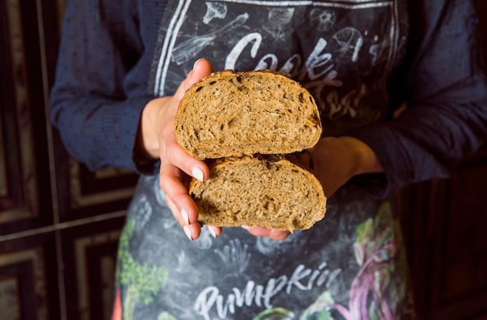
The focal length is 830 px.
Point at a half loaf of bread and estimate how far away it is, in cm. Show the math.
Position in the image: (247, 115)
Endpoints: (176, 118), (318, 114)
Span in pixels = sqrt((318 - 176)^2 + (118 - 114)^2) = 142 px
Real span: about 13.0 cm
Depth = focal length * real span / span in pixels = 830 * 13.0 / 142 = 76.0 cm
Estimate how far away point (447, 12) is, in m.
0.968
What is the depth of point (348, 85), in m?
0.930
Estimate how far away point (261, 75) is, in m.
0.760
